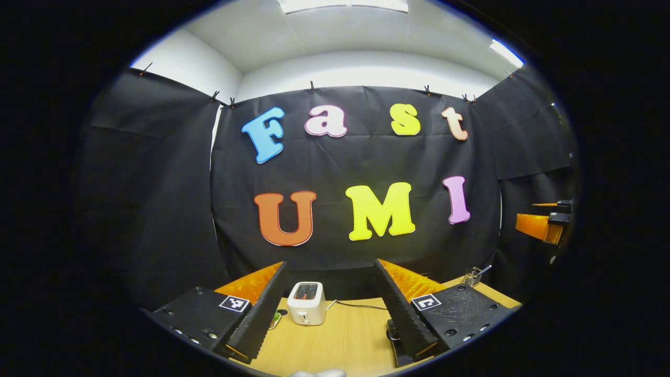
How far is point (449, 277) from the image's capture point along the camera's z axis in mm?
701

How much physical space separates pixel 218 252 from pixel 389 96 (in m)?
1.383

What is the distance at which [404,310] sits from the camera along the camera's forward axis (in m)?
0.063

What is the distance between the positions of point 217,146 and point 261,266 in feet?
2.607

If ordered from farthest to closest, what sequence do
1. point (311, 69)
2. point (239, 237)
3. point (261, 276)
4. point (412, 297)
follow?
point (311, 69) → point (239, 237) → point (261, 276) → point (412, 297)

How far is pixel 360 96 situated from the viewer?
811mm

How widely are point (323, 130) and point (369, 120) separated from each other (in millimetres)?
252

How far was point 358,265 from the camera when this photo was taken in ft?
2.386

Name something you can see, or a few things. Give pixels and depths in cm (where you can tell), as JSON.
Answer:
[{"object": "dark pot handle", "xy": [391, 333]}, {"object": "white toaster", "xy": [306, 303], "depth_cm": 44.4}, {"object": "wooden table", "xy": [340, 335]}, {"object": "wire utensil holder", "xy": [473, 275]}]

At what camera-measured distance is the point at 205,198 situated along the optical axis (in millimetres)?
687

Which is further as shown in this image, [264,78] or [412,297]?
[264,78]

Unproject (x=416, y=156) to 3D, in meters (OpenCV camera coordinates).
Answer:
(0.440, -0.212, 0.799)

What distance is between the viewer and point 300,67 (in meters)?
1.223

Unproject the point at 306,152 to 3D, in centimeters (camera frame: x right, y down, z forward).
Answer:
(-13.4, -21.4, 79.1)

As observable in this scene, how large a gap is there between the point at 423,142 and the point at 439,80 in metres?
0.787

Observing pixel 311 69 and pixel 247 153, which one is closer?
pixel 247 153

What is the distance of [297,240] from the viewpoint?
74.7 centimetres

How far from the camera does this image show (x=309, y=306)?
16.93 inches
